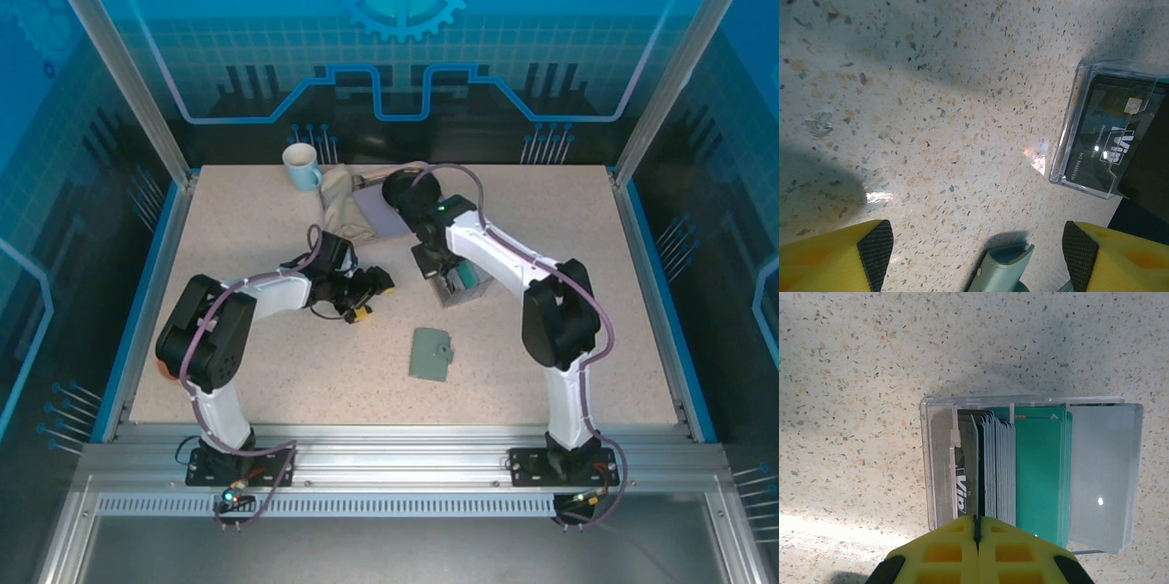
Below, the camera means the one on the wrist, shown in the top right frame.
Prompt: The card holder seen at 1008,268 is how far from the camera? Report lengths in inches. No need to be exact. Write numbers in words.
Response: seven inches

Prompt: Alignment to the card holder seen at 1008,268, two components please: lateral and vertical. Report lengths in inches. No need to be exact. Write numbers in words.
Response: one inch to the right, four inches down

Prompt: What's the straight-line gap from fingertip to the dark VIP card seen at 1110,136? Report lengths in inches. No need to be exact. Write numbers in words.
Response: six inches

